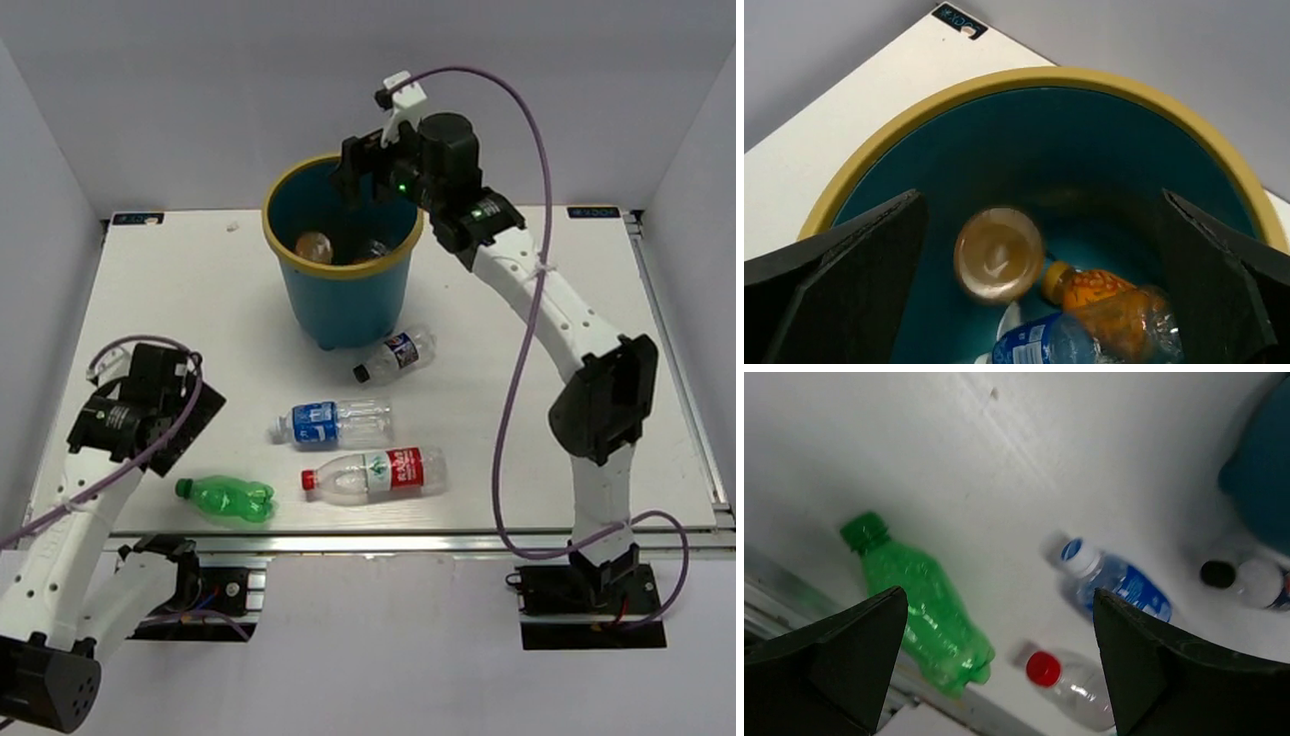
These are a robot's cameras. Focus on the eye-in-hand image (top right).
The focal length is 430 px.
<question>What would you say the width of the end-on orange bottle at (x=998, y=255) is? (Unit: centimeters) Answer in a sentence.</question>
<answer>To fit around the end-on orange bottle at (x=998, y=255), the fingers should spread 7.3 centimeters.</answer>
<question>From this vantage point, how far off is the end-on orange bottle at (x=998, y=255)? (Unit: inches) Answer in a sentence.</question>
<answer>Measured from the camera, the end-on orange bottle at (x=998, y=255) is 13.6 inches away.</answer>
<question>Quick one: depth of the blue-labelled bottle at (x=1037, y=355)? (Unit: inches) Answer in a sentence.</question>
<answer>The blue-labelled bottle at (x=1037, y=355) has a depth from the camera of 14.4 inches.</answer>
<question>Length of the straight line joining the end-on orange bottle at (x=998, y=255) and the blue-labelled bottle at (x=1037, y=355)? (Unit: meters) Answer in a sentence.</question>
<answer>The estimated distance from the blue-labelled bottle at (x=1037, y=355) to the end-on orange bottle at (x=998, y=255) is 0.097 meters.</answer>
